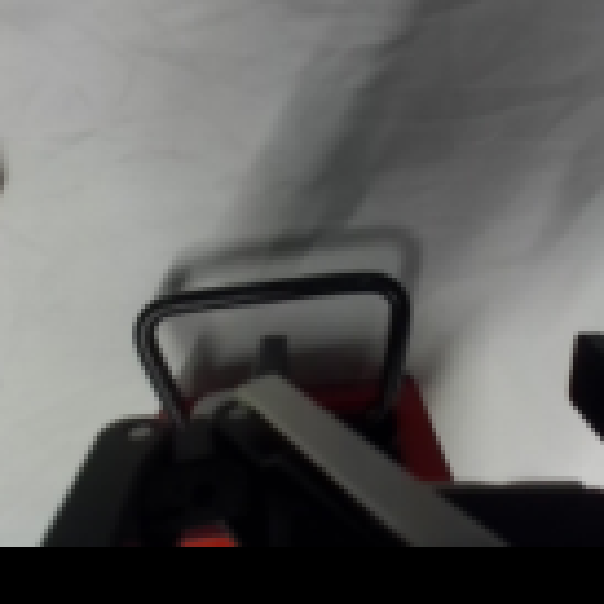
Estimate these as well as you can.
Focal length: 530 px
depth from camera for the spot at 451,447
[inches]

10.4in

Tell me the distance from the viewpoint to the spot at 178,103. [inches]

7.4in

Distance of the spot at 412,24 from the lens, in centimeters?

17.7cm

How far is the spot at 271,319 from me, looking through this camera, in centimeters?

22.9cm

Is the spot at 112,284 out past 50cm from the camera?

no

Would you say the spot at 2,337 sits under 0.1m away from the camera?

no

